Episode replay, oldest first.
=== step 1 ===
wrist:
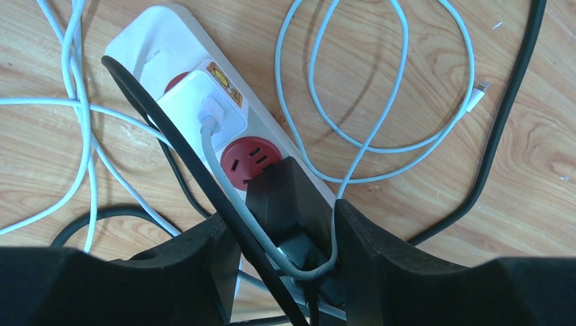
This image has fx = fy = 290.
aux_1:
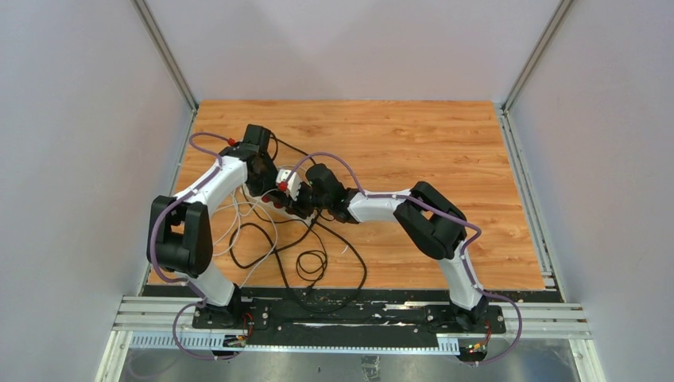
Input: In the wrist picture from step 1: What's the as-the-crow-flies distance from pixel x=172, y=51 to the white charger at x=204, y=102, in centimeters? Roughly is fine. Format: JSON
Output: {"estimate_cm": 4}
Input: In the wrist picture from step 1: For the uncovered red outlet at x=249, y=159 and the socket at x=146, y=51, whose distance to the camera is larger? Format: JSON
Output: {"estimate": "uncovered red outlet"}
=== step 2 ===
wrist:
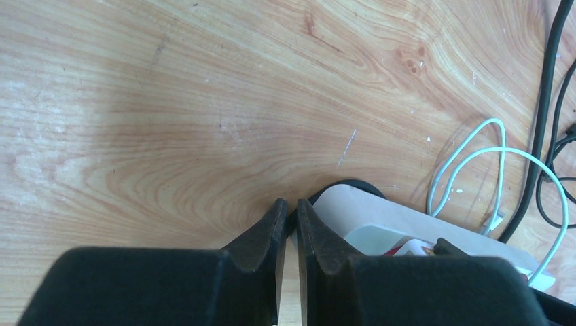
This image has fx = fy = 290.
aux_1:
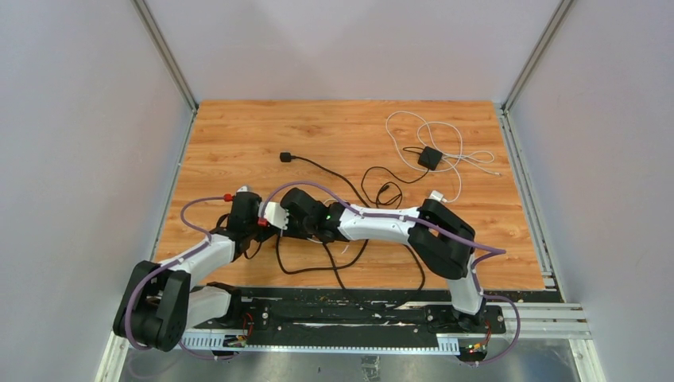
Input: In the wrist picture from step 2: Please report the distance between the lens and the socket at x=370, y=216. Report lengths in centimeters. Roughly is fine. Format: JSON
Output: {"estimate_cm": 14}
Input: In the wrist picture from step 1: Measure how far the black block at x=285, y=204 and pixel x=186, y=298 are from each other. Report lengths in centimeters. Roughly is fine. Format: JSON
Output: {"estimate_cm": 7}
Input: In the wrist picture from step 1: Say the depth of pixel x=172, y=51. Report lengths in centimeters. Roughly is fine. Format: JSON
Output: {"estimate_cm": 14}
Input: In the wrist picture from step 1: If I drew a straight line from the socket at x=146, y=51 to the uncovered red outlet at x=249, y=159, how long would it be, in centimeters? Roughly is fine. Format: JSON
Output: {"estimate_cm": 7}
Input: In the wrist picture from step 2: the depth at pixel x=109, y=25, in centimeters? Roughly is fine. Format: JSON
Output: {"estimate_cm": 10}
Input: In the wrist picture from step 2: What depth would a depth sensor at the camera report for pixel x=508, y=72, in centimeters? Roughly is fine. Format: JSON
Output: {"estimate_cm": 22}
